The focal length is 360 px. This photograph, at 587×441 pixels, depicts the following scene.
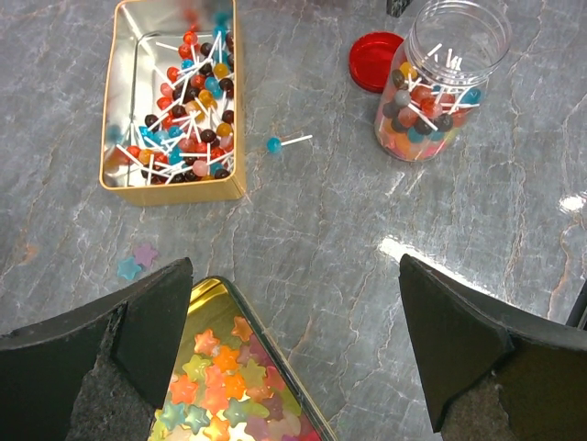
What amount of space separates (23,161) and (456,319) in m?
0.42

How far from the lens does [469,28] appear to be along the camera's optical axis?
23.7cm

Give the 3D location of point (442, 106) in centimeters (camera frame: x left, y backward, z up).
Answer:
(-10.5, -26.2, 8.5)

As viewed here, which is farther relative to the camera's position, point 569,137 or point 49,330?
point 569,137

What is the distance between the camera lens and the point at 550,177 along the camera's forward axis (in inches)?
13.06

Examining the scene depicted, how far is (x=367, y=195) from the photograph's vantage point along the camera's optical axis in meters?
0.33

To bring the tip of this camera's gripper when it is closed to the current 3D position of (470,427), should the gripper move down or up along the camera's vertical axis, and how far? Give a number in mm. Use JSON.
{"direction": "down", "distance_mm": 33}

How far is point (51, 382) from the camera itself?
6.5cm

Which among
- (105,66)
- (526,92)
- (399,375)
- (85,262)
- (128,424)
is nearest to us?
(128,424)

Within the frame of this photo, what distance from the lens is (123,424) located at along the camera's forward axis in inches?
3.60

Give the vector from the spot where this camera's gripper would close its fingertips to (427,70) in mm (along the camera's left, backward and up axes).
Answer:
(-89, -91, 121)

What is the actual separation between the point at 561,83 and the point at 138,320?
0.43m

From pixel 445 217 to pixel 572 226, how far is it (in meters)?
0.11

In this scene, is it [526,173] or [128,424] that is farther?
[526,173]

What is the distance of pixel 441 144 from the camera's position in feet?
1.00

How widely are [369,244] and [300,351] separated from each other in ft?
0.36

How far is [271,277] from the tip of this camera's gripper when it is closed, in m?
0.17

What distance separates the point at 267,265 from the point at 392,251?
112 mm

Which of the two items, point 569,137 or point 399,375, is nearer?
point 399,375

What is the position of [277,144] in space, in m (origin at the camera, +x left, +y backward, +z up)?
(0.020, -0.341, 0.073)

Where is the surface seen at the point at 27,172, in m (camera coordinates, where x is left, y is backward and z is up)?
(0.270, -0.354, 0.049)

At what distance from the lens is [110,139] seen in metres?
0.31

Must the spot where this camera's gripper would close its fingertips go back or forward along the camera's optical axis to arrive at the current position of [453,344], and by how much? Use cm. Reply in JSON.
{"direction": "back", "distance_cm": 5.1}

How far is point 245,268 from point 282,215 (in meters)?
0.06

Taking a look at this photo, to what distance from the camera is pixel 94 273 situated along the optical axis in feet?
1.07

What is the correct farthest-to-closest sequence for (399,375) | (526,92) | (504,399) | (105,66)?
(105,66), (526,92), (399,375), (504,399)

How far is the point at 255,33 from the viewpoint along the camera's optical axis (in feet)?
1.26
